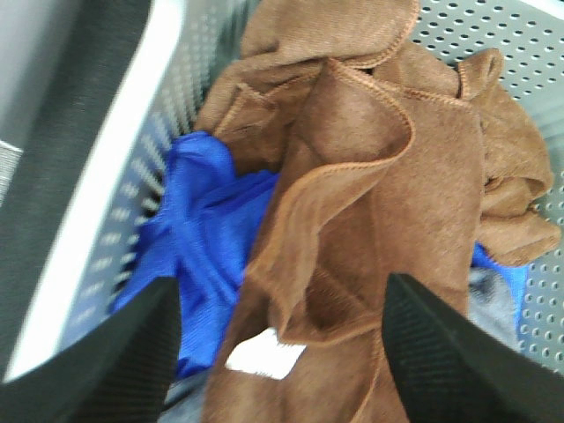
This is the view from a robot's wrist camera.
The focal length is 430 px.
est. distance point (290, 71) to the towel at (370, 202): 8.8 cm.
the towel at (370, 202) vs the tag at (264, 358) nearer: The tag.
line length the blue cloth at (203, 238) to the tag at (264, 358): 6.5 cm.
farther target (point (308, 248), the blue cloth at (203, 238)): The blue cloth at (203, 238).
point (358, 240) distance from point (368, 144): 5.1 cm.
